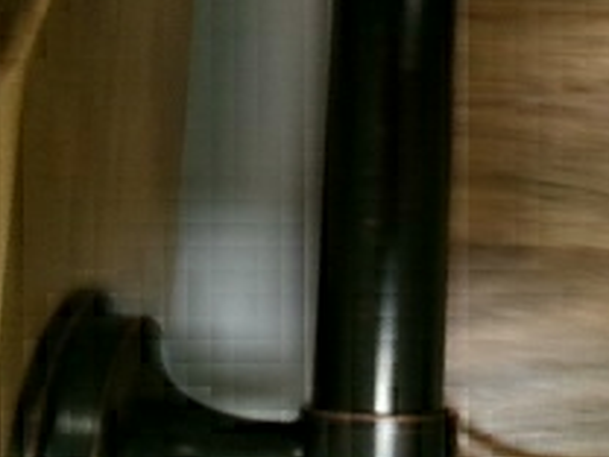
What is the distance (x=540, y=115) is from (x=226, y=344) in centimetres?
9.6

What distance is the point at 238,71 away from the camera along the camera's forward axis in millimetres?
236

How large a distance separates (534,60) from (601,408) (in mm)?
85

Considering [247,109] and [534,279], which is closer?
[534,279]

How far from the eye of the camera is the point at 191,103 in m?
0.24

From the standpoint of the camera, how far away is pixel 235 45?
9.31 inches

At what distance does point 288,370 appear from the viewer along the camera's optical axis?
228mm

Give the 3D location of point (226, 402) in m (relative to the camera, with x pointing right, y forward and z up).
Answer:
(-0.019, 0.229, -0.043)

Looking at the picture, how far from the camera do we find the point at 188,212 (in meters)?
0.23

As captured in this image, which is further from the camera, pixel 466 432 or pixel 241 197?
pixel 241 197

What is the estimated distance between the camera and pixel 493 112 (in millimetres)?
217

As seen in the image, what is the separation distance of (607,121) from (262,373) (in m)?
0.10

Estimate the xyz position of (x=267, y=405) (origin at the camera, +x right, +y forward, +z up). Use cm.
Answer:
(-0.9, 22.8, -4.4)

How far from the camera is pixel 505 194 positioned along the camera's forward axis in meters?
0.21

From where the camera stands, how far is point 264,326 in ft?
0.75

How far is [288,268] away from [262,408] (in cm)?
3.5

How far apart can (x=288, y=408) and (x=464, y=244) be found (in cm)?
6.0

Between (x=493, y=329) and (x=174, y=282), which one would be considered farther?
(x=174, y=282)

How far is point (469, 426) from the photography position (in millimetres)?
212

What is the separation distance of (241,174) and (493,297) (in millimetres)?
71

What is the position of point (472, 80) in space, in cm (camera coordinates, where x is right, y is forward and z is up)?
(4.1, 21.8, 3.6)
